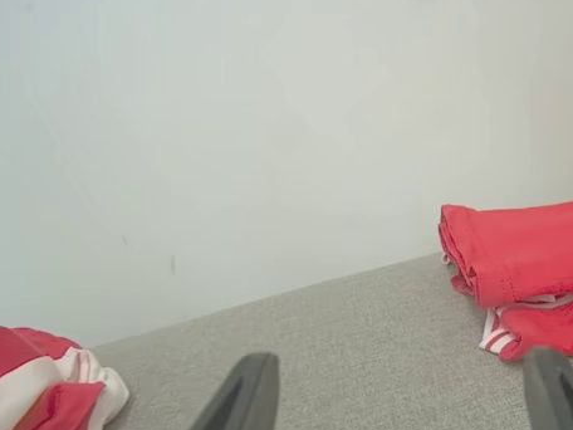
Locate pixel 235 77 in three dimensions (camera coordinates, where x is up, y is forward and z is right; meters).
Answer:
(0.116, 0.591, -0.040)

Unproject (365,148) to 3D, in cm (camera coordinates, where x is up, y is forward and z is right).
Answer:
(6.2, 59.8, 7.5)

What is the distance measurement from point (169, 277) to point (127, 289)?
0.043 m

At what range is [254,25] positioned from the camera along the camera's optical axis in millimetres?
580

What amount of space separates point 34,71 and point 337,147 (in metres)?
0.259

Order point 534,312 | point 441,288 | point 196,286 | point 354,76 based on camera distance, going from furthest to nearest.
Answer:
point 196,286 > point 354,76 > point 441,288 > point 534,312

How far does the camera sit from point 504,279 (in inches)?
11.58

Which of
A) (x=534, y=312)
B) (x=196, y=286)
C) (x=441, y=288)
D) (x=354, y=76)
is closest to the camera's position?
(x=534, y=312)

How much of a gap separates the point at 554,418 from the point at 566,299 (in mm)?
238

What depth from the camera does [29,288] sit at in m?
0.648

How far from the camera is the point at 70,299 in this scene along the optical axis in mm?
650

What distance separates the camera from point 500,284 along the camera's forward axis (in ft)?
0.960

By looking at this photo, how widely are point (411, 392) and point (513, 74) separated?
391mm

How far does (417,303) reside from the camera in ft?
1.233

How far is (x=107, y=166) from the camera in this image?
61.6 cm

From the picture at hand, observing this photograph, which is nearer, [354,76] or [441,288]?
[441,288]

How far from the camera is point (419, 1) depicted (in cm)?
56.6

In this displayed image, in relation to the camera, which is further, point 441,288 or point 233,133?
point 233,133

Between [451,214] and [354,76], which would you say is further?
[354,76]

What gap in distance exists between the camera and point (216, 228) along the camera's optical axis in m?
0.625

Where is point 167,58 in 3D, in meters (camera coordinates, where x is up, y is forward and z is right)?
(0.128, 0.591, -0.095)

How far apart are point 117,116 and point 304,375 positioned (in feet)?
1.171

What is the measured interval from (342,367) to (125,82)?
1.213ft
